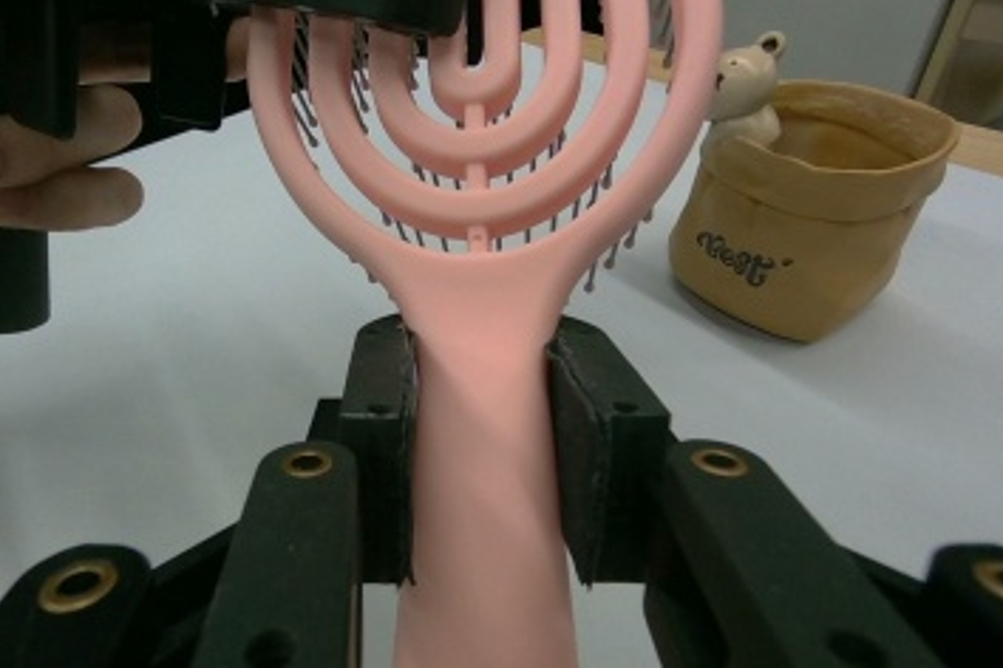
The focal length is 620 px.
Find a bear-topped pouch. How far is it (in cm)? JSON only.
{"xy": [803, 208], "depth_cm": 21.0}
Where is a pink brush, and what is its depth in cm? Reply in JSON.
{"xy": [483, 287], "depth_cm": 9.8}
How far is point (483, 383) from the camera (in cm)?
9.3
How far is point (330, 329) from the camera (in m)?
0.294
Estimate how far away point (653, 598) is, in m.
0.074
